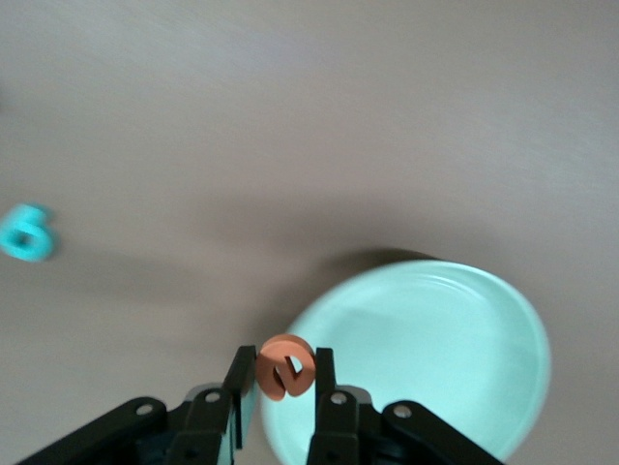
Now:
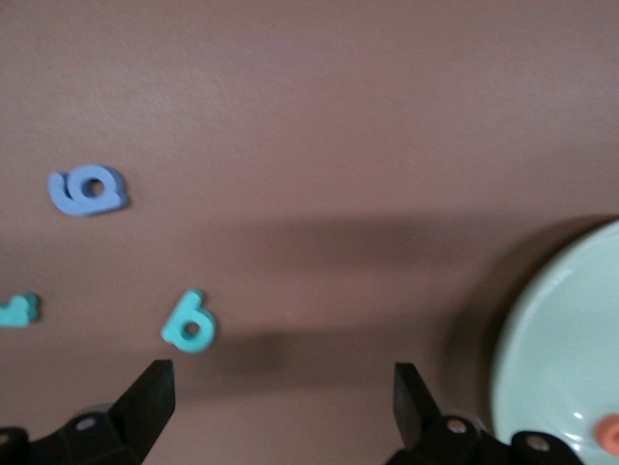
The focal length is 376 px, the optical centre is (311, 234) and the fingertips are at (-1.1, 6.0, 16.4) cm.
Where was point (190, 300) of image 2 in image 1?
[31, 214]
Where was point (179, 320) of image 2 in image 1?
[10, 227]
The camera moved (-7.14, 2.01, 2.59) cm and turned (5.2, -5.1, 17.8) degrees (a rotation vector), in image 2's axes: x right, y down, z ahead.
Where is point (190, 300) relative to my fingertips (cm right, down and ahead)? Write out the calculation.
In image 1: (31, 214)
Lens distortion: small
With the camera's turn undone = (31, 214) rotated by (-5.2, 5.1, -17.8) degrees = (89, 325)
Parallax in x = 89 - 190 = -101 px
Pixels from centre = 89 - 311 = -222 px
Depth = (focal length · move right - pixels from centre · move ahead) / parallax = (376 · (-7.14) - (-222) · 2.59) / (-101) = (-2684.64 - (-574.98)) / (-101) = -2109.66 / (-101) = 20.9 cm
Right of the camera = (x - centre x) · depth / focal length = (190 - 311) · 20.9 / 376 = -6.7 cm
Down from the camera = (y - centre y) · depth / focal length = (300 - 234) · 20.9 / 376 = 3.7 cm
Offset = (right, down, depth) - fingertips = (-6.7, 3.7, 20.9) - (-1.1, 6.0, 16.4) = (-5.6, -2.3, 4.5) cm
Between the fingers? no
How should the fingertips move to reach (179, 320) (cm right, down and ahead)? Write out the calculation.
In image 1: (10, 227)
Lens distortion: small
With the camera's turn undone = (10, 227) rotated by (-5.2, 5.1, -17.8) degrees = (74, 343)
Parallax in x = 74 - 179 = -105 px
Pixels from centre = 74 - 311 = -237 px
Depth = (focal length · move right - pixels from centre · move ahead) / parallax = (376 · (-7.14) - (-237) · 2.59) / (-105) = (-2684.64 - (-613.83)) / (-105) = -2070.81 / (-105) = 19.7 cm
Right of the camera = (x - centre x) · depth / focal length = (179 - 311) · 19.7 / 376 = -6.9 cm
Down from the camera = (y - centre y) · depth / focal length = (320 - 234) · 19.7 / 376 = 4.5 cm
Offset = (right, down, depth) - fingertips = (-6.9, 4.5, 19.7) - (-1.1, 6.0, 16.4) = (-5.8, -1.5, 3.3) cm
Between the fingers? no
